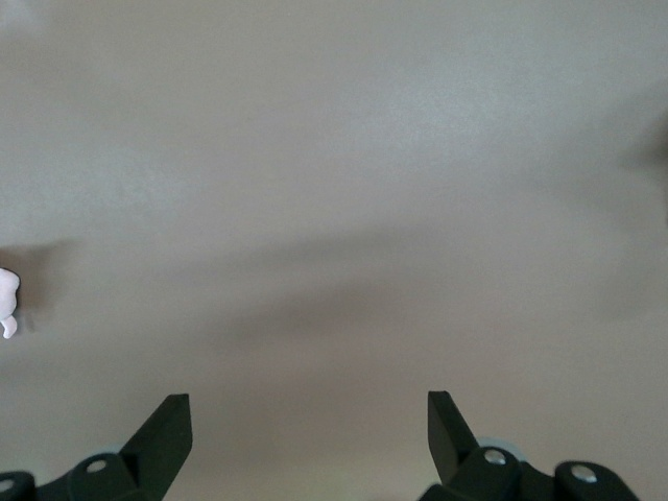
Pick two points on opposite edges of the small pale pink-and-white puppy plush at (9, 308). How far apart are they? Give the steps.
True size ~ 10.6 cm
Edges: (9, 271), (9, 337)
Size in the image = 337 - 271 = 66 px
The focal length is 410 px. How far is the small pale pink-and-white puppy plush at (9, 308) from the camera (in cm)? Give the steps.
Depth = focal length * true size / size in the image = 410 * 10.6 / 66 = 65.8 cm
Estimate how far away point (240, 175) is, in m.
0.577
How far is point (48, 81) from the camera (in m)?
0.587
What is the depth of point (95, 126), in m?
0.591
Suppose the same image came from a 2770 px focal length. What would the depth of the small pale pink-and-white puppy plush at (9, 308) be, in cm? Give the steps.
Depth = focal length * true size / size in the image = 2770 * 10.6 / 66 = 444.9 cm
